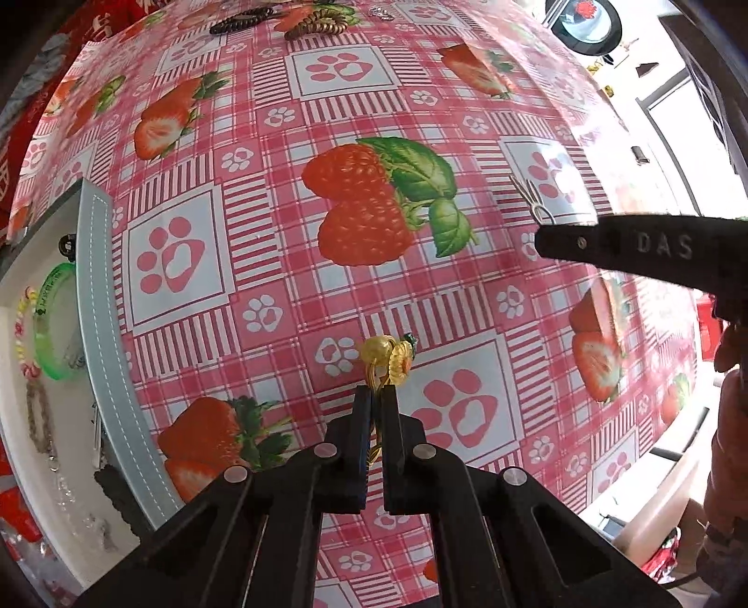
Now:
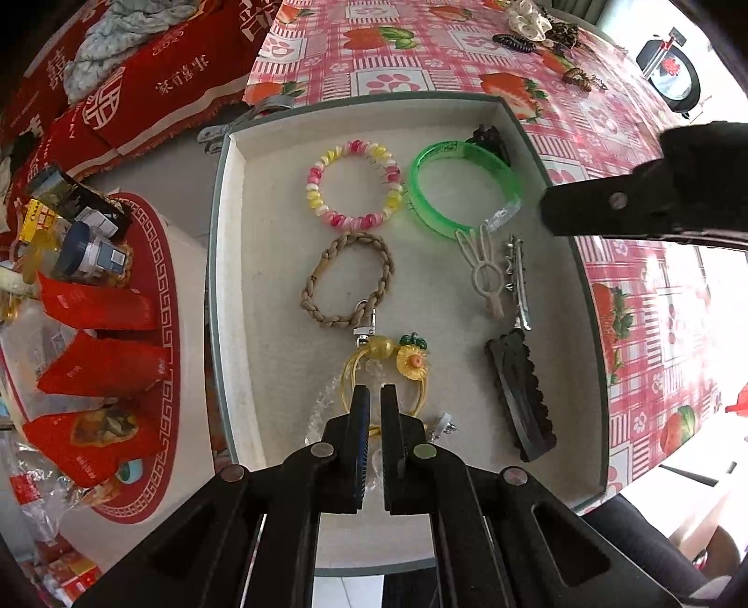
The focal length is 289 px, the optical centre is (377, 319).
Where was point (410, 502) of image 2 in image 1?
on the gripper
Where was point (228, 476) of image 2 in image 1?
on the gripper
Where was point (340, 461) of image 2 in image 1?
on the gripper
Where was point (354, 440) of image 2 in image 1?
on the gripper
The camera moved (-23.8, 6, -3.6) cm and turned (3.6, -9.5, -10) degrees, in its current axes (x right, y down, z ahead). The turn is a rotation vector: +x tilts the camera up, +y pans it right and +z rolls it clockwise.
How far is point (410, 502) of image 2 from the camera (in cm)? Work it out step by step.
Same point in image 1: it moves with the camera, so can't triangulate
Estimated depth ≈ 6.5 cm
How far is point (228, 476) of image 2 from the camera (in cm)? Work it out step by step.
Same point in image 1: it moves with the camera, so can't triangulate
Estimated depth ≈ 6.3 cm
